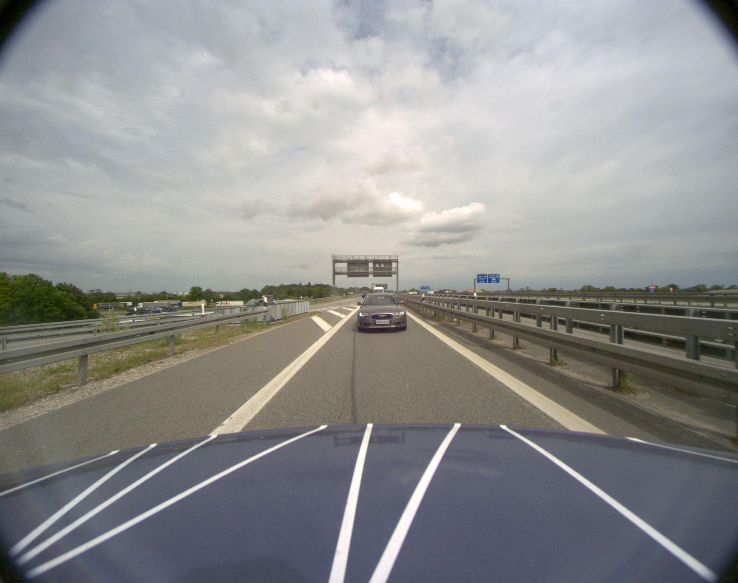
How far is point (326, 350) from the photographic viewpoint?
24.4ft

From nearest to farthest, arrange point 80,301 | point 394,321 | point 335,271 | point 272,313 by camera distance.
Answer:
1. point 394,321
2. point 272,313
3. point 335,271
4. point 80,301

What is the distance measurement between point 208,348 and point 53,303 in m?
97.6

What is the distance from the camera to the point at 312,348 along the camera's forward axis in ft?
25.2

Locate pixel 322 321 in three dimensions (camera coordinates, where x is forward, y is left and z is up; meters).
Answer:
(14.49, 2.69, -1.53)

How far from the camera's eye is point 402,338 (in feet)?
30.1

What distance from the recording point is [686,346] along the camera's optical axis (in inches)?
106

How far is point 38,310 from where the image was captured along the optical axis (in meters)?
67.6

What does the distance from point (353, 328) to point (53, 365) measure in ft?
28.8

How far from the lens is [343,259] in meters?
62.9

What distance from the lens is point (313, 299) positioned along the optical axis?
4022 centimetres

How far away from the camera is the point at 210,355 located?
739cm

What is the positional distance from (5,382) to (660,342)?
8.32 metres

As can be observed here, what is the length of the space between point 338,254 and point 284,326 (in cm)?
5007

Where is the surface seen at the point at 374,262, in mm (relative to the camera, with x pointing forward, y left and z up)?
(62819, -1075, 7772)

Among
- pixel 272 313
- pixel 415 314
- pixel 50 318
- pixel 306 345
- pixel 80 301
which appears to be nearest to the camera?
pixel 306 345

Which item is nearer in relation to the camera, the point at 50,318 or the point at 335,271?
the point at 335,271

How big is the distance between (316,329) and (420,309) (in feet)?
33.8

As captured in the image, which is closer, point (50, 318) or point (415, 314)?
point (415, 314)

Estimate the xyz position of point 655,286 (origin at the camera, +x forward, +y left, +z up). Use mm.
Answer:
(46988, -51736, 1361)

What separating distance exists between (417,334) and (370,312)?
2.32m

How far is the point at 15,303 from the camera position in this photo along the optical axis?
64076 mm

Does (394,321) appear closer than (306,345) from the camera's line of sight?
No
